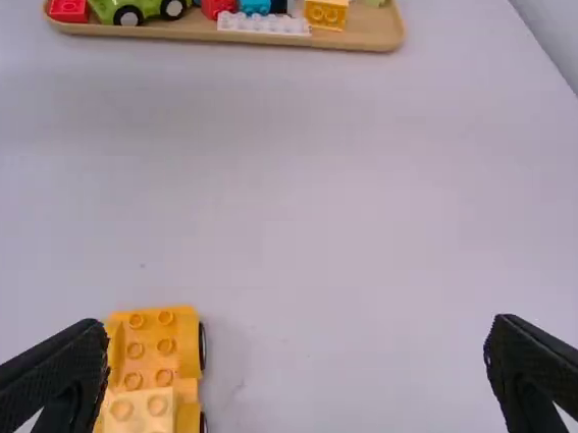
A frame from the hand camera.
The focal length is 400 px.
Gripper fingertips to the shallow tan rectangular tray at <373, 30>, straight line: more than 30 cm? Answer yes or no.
Yes.
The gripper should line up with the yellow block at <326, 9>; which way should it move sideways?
Right.
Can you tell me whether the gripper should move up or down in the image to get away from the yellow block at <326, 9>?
Down.
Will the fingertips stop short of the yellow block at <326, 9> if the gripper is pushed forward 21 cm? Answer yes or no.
Yes.
